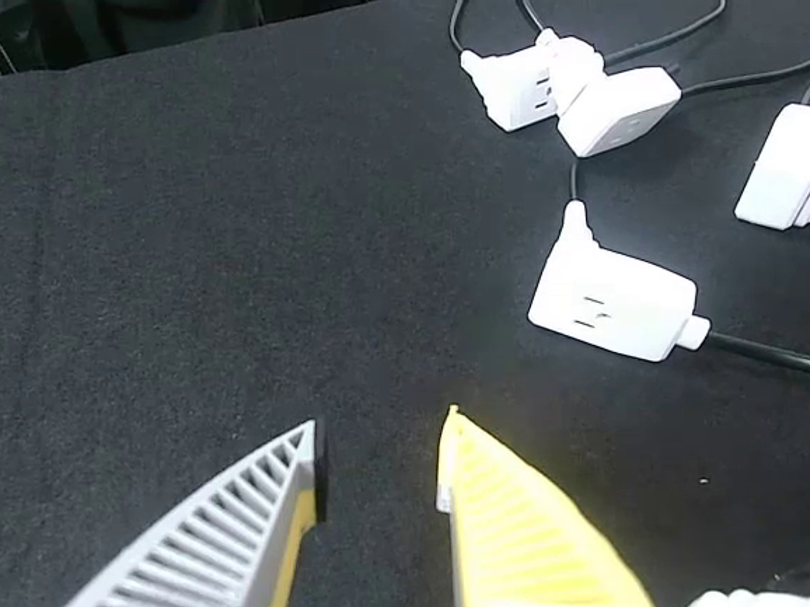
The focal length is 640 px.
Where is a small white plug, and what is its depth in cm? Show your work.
Position in the image: (618, 105)
Opposite edges: (563, 134), (672, 79)
Span in pixels = √((672 - 563)² + (134 - 79)²) = 122 px
Real span ≈ 5.1 cm
Depth = focal length × real span / span in pixels = 640 × 5.1 / 122 = 26.8 cm
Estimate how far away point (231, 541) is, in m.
0.10
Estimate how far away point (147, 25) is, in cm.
44.9
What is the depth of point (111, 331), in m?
0.25
